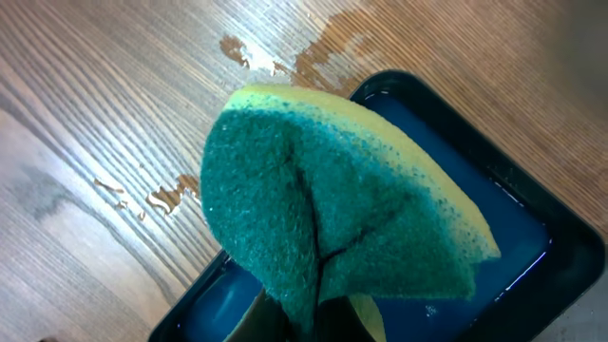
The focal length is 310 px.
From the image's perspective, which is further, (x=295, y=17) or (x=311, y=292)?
(x=295, y=17)

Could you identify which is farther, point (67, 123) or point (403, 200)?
point (67, 123)

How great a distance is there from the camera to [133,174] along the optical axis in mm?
250

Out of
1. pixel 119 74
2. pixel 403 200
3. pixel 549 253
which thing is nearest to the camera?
pixel 403 200

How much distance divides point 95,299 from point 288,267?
0.282m

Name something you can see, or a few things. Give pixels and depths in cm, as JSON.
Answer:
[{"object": "dark blue basin", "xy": [513, 284], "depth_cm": 22.3}]

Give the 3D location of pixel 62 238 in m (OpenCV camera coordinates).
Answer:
(-0.209, 0.058, 0.263)

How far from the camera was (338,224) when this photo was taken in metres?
0.070

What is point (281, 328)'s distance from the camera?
0.207 feet

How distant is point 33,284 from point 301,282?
0.322 m

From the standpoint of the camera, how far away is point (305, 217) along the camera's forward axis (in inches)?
2.74

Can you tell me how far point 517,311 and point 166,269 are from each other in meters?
0.266

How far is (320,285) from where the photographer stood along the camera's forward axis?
0.072 metres

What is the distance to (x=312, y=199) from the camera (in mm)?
70

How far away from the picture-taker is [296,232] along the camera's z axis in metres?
0.069

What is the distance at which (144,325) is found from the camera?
0.264 m

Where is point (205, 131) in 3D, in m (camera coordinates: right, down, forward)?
(-0.077, -0.032, 0.241)

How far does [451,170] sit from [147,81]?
0.241 metres
